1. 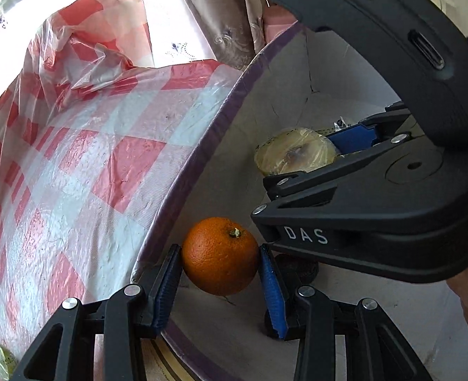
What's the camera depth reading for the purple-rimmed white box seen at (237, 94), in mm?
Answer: around 141 mm
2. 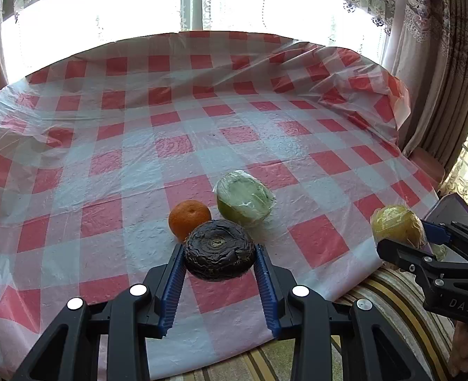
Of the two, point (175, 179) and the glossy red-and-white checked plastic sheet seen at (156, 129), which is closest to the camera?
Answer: point (175, 179)
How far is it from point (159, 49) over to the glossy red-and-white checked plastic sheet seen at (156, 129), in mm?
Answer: around 280 mm
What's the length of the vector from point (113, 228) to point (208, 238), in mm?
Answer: around 154 mm
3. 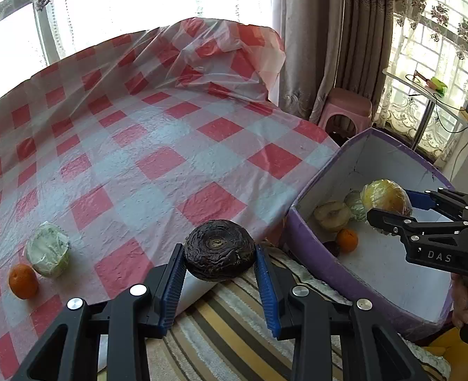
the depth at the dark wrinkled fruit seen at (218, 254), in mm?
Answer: around 104 mm
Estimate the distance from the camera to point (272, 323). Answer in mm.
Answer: around 67 mm
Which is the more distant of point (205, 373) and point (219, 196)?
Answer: point (219, 196)
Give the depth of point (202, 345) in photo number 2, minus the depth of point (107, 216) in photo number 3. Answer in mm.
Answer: -83 mm
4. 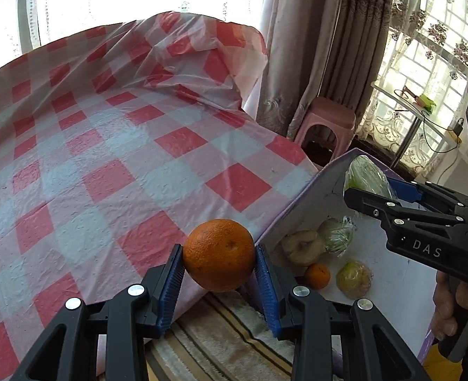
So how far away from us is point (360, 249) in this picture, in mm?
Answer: around 329 mm
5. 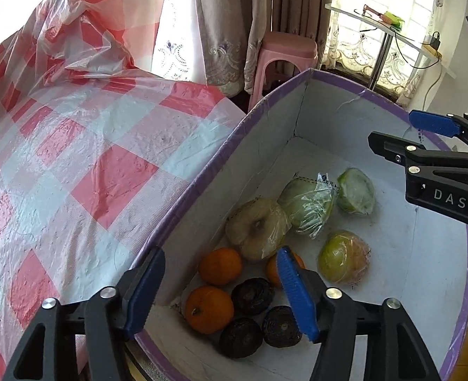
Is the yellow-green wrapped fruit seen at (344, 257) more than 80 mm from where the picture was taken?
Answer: yes
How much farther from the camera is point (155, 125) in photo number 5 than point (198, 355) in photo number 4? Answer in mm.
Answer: 42 mm
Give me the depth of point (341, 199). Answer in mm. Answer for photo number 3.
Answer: around 379 mm
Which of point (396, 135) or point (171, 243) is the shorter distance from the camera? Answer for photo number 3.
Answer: point (171, 243)
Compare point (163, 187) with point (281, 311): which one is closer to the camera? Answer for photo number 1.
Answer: point (281, 311)
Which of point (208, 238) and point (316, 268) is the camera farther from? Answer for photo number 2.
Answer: point (316, 268)
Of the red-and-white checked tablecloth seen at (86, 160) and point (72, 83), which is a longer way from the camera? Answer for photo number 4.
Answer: point (72, 83)
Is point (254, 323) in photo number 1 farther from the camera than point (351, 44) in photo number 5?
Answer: no
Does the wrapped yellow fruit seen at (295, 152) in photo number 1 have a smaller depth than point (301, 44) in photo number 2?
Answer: yes
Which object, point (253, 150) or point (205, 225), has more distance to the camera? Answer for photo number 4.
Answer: point (253, 150)
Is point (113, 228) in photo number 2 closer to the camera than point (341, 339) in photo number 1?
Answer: no
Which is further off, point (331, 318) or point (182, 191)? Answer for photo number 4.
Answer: point (182, 191)
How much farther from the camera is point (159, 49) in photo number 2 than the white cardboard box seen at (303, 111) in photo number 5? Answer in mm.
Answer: 182 mm
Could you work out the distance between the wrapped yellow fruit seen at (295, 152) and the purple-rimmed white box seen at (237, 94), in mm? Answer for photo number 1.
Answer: around 59 mm
